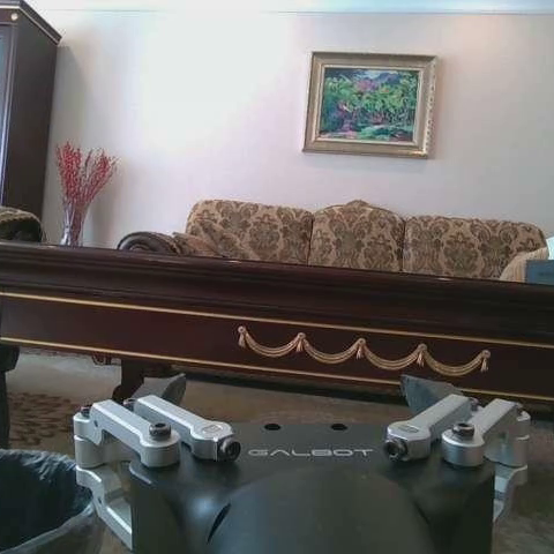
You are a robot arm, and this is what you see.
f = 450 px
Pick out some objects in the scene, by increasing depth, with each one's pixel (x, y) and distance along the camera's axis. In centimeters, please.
1. patterned brown sofa: [357, 234], 258.6 cm
2. framed painting: [359, 103], 289.2 cm
3. glass vase: [74, 214], 292.3 cm
4. red dried flower: [81, 182], 295.3 cm

